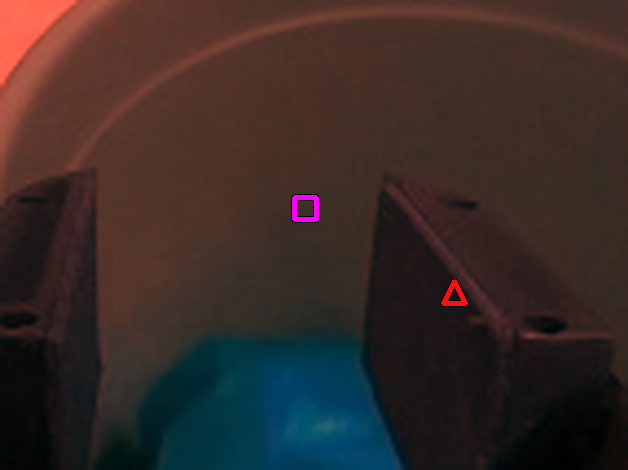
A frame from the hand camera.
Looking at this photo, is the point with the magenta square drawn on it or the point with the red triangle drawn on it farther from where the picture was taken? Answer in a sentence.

Of the point with the magenta square drawn on it and the point with the red triangle drawn on it, the one sitting further away is the point with the magenta square drawn on it.

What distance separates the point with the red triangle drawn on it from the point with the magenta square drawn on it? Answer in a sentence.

The point with the magenta square drawn on it lies at a distance from the point with the red triangle drawn on it of about 19 cm.

